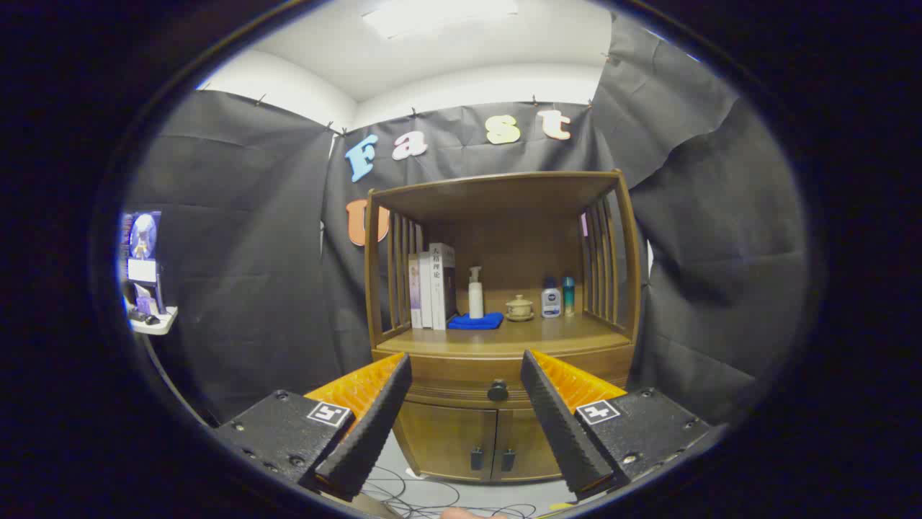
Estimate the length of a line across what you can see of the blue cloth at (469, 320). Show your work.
Real size ≈ 14.2 cm
Edges: (451, 320), (502, 320)
Size in pixels = 502 - 451 = 51 px
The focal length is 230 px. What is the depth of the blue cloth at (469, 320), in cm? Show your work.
Distance from the camera = focal length * real size / size in pixels = 230 * 14.2 / 51 = 64.0 cm
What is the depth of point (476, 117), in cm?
116.9
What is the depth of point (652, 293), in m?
0.775
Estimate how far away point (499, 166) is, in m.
1.123
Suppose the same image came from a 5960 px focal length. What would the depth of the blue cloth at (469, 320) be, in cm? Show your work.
Distance from the camera = focal length * real size / size in pixels = 5960 * 14.2 / 51 = 1659.5 cm
